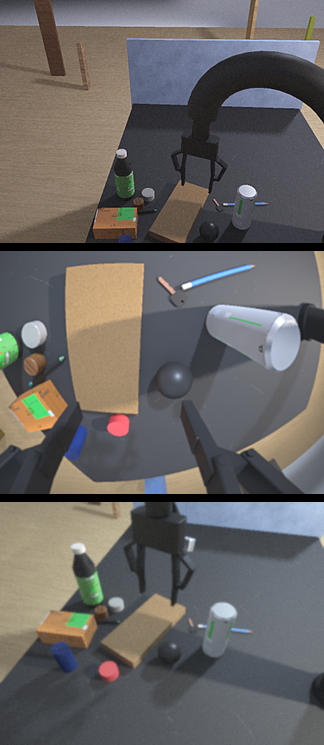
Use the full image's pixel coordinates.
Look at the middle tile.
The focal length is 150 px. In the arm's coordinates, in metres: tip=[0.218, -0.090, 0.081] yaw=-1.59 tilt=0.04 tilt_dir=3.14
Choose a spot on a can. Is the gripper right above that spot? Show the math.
Can: at (256, 334)
Going straight down, the gripper lands at: (135, 355)
Offset right in the image ≈ 0.106 m
Offset up in the image ≈ 0.048 m
Image right, in the arm's axes = (cos(yaw), sin(yaw)) = (cos(-1.59), sin(-1.59)) = (-0.019, -1.000)
Image up, in the arm's axes = (-sin(yaw), cos(yaw)) = (1.000, -0.019)
Move = offset right × image right + offset up × image up = 0.106 × (-0.019, -1.000) + 0.048 × (1.000, -0.019) = (0.046, -0.107) m
New position = tip + move = (0.218, -0.090) + (0.046, -0.107) = (0.264, -0.197) m
Length of the move = √(0.046² + (-0.107)²) = 0.116 m
Lined up (within 0.02 m)? 0.116 ≥ 0.02, so no
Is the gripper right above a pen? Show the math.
Pen: at (46, 370)
Going straight down, the gripper lands at: (135, 355)
Offset right in the image ≈ -0.159 m
Offset up in the image ≈ -0.029 m
Image right, in the arm's axes = (cos(yaw), sin(yaw)) = (cos(-1.59), sin(-1.59)) = (-0.019, -1.000)
Image up, in the arm's axes = (-sin(yaw), cos(yaw)) = (1.000, -0.019)
Move = offset right × image right + offset up × image up = -0.159 × (-0.019, -1.000) + (-0.029) × (1.000, -0.019) = (-0.026, 0.160) m
New position = tip + move = (0.218, -0.090) + (-0.026, 0.160) = (0.192, 0.070) m
Length of the move = √((-0.026)² + 0.160²) = 0.162 m
Lined up (within 0.02 m)? 0.162 ≥ 0.02, so no
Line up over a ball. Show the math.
Ball: at (174, 380)
Going straight down, the gripper lands at: (135, 355)
Offset right in the image ≈ 0.050 m
Offset up in the image ≈ -0.026 m
Image right, in the arm's axes = (cos(yaw), sin(yaw)) = (cos(-1.59), sin(-1.59)) = (-0.019, -1.000)
Image up, in the arm's axes = (-sin(yaw), cos(yaw)) = (1.000, -0.019)
Move = offset right × image right + offset up × image up = 0.050 × (-0.019, -1.000) + (-0.026) × (1.000, -0.019) = (-0.027, -0.050) m
New position = tip + move = (0.218, -0.090) + (-0.027, -0.050) = (0.191, -0.140) m
Length of the move = √((-0.027)² + (-0.050)²) = 0.057 m
Lined up before the move (within 0.02 m)? 0.057 ≥ 0.02, so no
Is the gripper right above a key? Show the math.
Key: at (175, 295)
Going straight down, the gripper lands at: (135, 355)
Offset right in the image ≈ 0.058 m
Offset up in the image ≈ 0.080 m
Image right, in the arm's axes = (cos(yaw), sin(yaw)) = (cos(-1.59), sin(-1.59)) = (-0.019, -1.000)
Image up, in the arm's axes = (-sin(yaw), cos(yaw)) = (1.000, -0.019)
Move = offset right × image right + offset up × image up = 0.058 × (-0.019, -1.000) + 0.080 × (1.000, -0.019) = (0.079, -0.060) m
New position = tip + move = (0.218, -0.090) + (0.079, -0.060) = (0.297, -0.150) m
Length of the move = √(0.079² + (-0.060)²) = 0.099 m
Lined up (within 0.02 m)? 0.099 ≥ 0.02, so no
